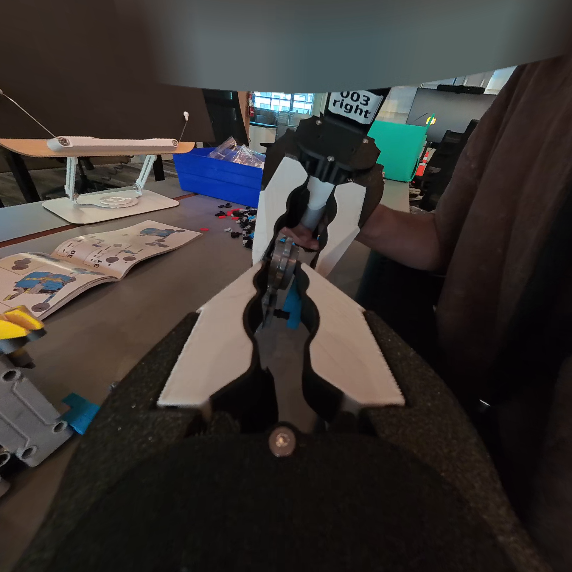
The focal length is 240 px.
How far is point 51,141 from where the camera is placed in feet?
1.156

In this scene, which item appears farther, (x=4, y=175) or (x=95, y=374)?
(x=4, y=175)

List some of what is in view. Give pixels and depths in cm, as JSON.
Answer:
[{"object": "booklet", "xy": [93, 263], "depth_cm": 33.5}, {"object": "blue bin", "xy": [216, 176], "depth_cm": 63.0}, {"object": "bracket", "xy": [292, 304], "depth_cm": 15.9}, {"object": "white stand", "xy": [114, 210], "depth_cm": 51.0}]

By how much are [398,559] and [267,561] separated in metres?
0.020

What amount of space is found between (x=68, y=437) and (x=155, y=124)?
0.544 m

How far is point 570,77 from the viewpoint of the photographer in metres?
0.179

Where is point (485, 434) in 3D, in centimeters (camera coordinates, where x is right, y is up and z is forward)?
(16.2, -12.1, 19.5)

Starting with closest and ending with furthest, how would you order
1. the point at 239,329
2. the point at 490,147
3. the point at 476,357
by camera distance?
1. the point at 239,329
2. the point at 476,357
3. the point at 490,147

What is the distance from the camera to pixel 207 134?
1.890 ft

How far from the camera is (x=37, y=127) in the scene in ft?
1.147

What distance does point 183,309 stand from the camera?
0.289 m

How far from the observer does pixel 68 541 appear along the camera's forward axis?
39 mm

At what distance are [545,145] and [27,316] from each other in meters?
0.344

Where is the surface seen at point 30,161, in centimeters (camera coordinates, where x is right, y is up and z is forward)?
(-273.6, 133.2, 257.0)

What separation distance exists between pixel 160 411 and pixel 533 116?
1.080 ft

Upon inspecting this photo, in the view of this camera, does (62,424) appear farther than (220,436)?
Yes

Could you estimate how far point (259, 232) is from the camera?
6.54 inches

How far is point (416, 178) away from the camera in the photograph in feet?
9.933
